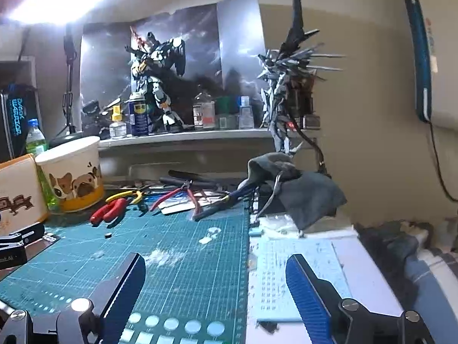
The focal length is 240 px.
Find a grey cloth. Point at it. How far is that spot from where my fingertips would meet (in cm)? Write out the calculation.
Where the fingertips would meet: pixel (216, 261), depth ≈ 12.9 cm
Grey cloth: pixel (308, 196), depth ≈ 37.5 cm
Forward = object depth − fingertip depth = 37.5 − 12.9 = 24.6 cm
Right of the fingertips ≈ 15.6 cm
Down from the fingertips ≈ -3.7 cm
Distance = √(forward² + right² + down²) = √(24.6² + 15.6² + (-3.7)²) = 29.4 cm
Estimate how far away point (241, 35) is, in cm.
50.6
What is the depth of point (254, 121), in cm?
52.8
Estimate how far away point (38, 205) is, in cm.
42.4
